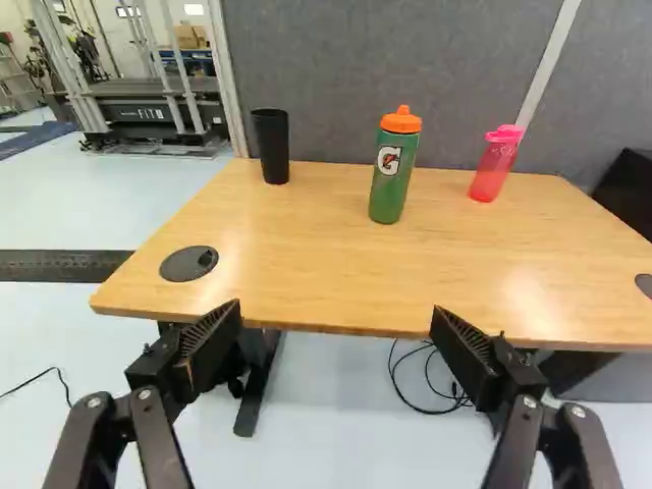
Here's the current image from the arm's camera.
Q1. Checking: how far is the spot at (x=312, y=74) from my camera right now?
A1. 65.0 centimetres

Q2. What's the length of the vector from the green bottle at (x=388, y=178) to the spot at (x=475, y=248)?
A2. 21.2 centimetres

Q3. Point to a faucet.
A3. I can't spot any faucet.

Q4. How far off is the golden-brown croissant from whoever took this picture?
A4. I don't see a golden-brown croissant.

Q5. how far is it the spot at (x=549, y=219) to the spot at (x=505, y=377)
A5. 62.0 centimetres

